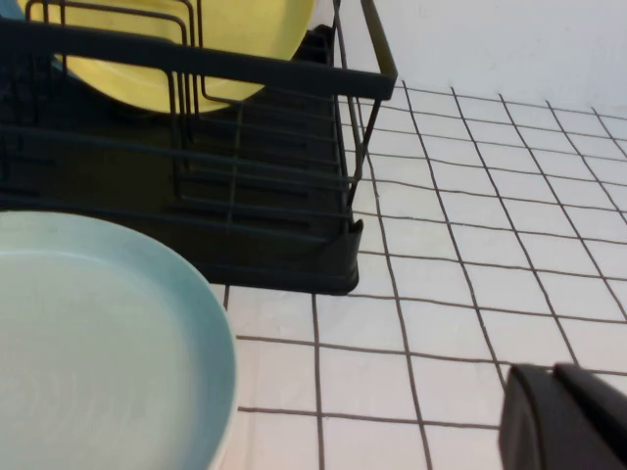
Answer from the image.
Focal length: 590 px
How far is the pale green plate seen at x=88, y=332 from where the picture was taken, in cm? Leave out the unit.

28.8

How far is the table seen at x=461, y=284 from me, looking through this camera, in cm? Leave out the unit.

38.4

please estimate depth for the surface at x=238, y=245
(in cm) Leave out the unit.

33.9

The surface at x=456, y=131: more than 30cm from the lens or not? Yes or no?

Yes

